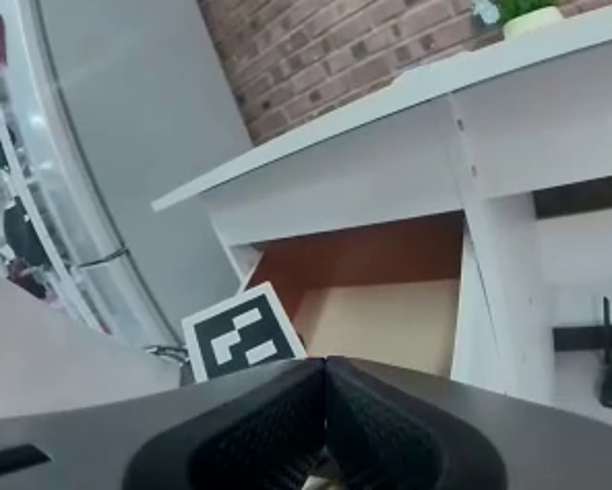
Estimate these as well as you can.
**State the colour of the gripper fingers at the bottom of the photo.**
Black

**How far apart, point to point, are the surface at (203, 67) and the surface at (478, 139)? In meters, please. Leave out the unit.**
0.899

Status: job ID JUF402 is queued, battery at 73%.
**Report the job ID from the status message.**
JUF402

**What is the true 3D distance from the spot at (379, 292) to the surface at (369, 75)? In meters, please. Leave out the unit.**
0.565

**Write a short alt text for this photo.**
A tilted gripper-camera view of a white desk with an open drawer, in front of a brick wall.

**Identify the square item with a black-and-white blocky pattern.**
It is a printed fiducial marker, similar to an ArUco tag.

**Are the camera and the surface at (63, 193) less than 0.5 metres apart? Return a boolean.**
false

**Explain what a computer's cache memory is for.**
It keeps frequently used data close to the processor so it can be accessed faster.

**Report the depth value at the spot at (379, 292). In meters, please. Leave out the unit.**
0.398

